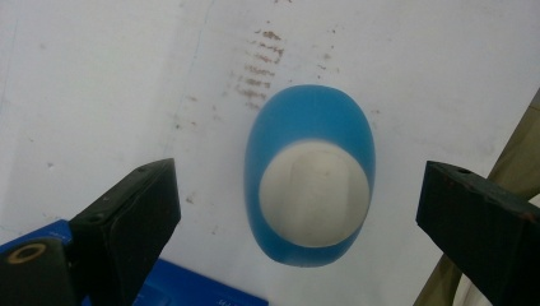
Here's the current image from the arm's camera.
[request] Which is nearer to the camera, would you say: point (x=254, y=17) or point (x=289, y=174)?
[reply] The nearer one is point (x=289, y=174).
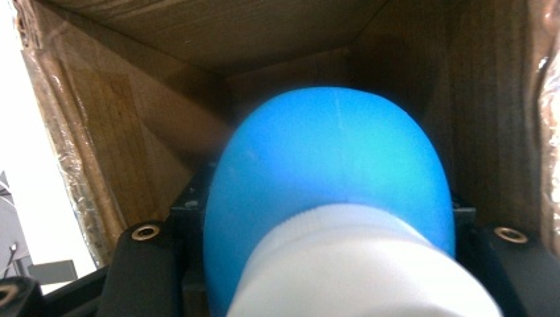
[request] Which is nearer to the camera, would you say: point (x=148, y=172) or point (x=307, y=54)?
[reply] The nearer one is point (x=148, y=172).
